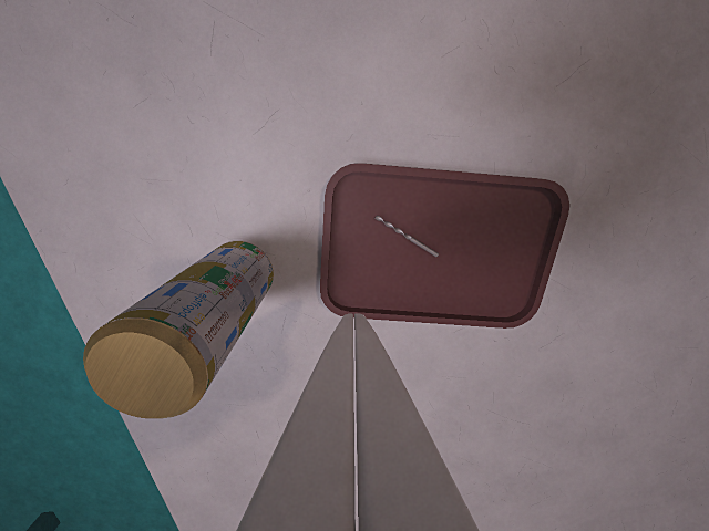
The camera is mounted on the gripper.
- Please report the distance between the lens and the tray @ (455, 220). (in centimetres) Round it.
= 24
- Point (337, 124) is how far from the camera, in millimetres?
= 224
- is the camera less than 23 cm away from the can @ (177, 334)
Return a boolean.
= true
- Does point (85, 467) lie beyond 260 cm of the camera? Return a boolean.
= false
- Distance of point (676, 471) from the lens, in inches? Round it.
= 14
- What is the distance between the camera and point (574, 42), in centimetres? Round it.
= 21
